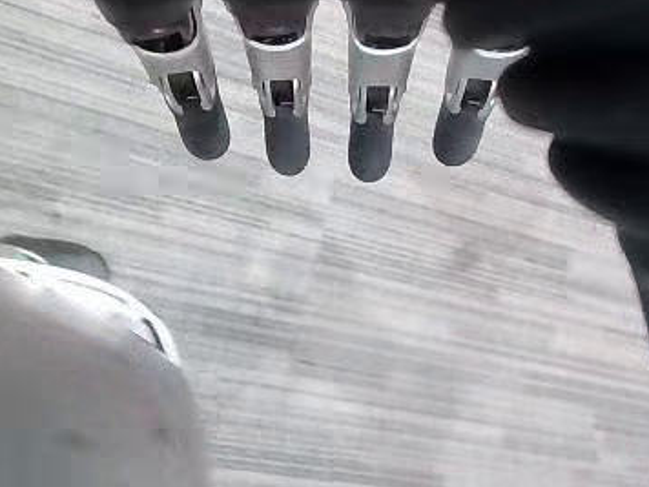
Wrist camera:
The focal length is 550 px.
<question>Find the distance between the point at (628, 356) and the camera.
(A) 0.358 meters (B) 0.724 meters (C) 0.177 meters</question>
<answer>B</answer>
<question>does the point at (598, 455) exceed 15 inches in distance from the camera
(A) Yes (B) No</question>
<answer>A</answer>
